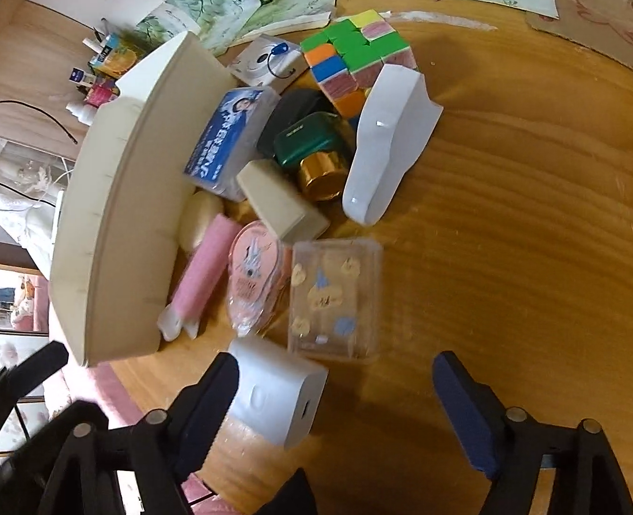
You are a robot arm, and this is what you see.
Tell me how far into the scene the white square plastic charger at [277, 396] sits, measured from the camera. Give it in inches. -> 5.7 in
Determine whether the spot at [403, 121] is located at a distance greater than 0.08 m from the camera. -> Yes
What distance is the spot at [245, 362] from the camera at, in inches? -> 6.2 in
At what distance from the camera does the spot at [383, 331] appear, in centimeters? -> 15.4 cm
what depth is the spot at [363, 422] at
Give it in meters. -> 0.149 m
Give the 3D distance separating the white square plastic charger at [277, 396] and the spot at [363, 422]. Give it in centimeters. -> 5.3 cm
